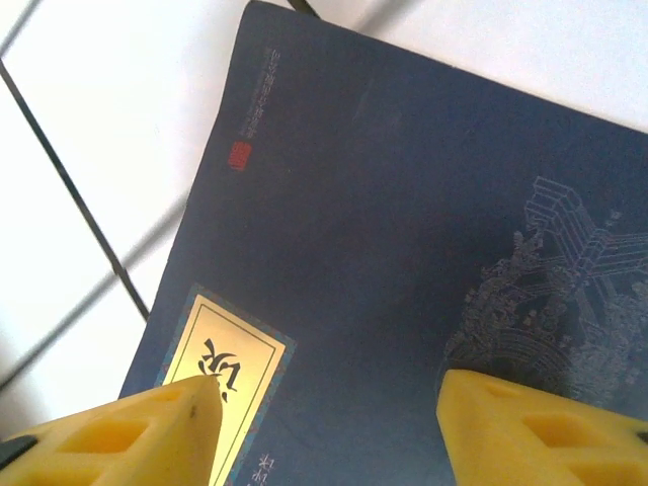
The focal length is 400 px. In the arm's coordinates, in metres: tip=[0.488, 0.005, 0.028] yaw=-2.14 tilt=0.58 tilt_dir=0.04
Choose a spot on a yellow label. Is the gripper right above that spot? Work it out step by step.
Yellow label: pixel (219, 344)
Spot straight below the gripper: (347, 380)
Gap right in the picture ≈ -0.038 m
Gap up in the picture ≈ 0.007 m
Picture right, in the arm's axes = (cos(yaw), sin(yaw)) = (cos(-2.14), sin(-2.14)) = (-0.539, -0.842)
Picture up, in the arm's axes = (-sin(yaw), cos(yaw)) = (0.842, -0.539)
Move = gap right × picture right + gap up × picture up = -0.038 × (-0.539, -0.842) + 0.007 × (0.842, -0.539) = (0.026, 0.028) m
Goal = tip + move = (0.488, 0.005) + (0.026, 0.028) = (0.514, 0.033) m
Length of the move = √(0.026² + 0.028²) = 0.038 m
Lined up (within 0.02 m)? 0.038 ≥ 0.02, so no
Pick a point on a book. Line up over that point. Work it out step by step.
Book: pixel (401, 220)
Spot straight below the gripper: (347, 380)
Gap right in the picture ≈ 0.015 m
Gap up in the picture ≈ 0.041 m
Picture right, in the arm's axes = (cos(yaw), sin(yaw)) = (cos(-2.14), sin(-2.14)) = (-0.539, -0.842)
Picture up, in the arm's axes = (-sin(yaw), cos(yaw)) = (0.842, -0.539)
Move = gap right × picture right + gap up × picture up = 0.015 × (-0.539, -0.842) + 0.041 × (0.842, -0.539) = (0.026, -0.035) m
Goal = tip + move = (0.488, 0.005) + (0.026, -0.035) = (0.514, -0.030) m
Length of the move = √(0.026² + (-0.035)²) = 0.044 m
Lined up before moving (within 0.02 m)? 0.044 ≥ 0.02, so no
